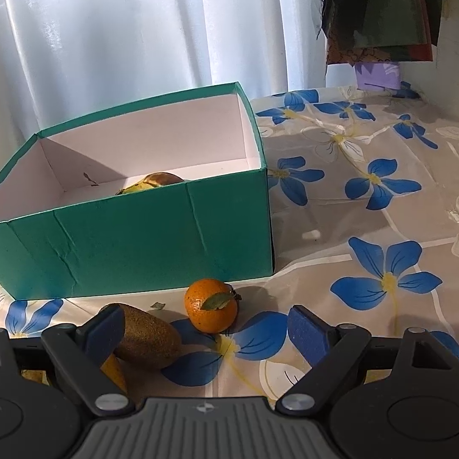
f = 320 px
**Question:** Hit the kiwi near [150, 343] from its left side, as seen in the image: would it move toward the picture's middle?
**Answer:** yes

**Question:** Suppose the kiwi gets flicked horizontally so it crosses the whole picture before leaving. Does it go right or left?
**Answer:** right

